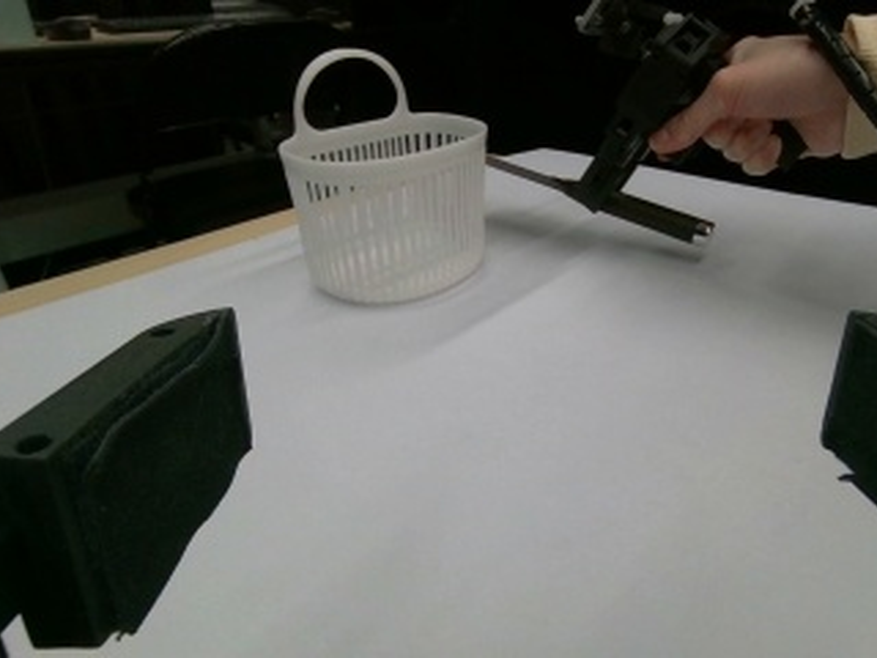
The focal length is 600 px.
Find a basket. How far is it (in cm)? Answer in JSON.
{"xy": [385, 174], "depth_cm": 33.3}
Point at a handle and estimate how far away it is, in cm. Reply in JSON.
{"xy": [341, 53], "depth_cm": 37.9}
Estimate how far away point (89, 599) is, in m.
0.060
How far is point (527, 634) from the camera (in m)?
0.190
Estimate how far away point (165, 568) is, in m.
0.072
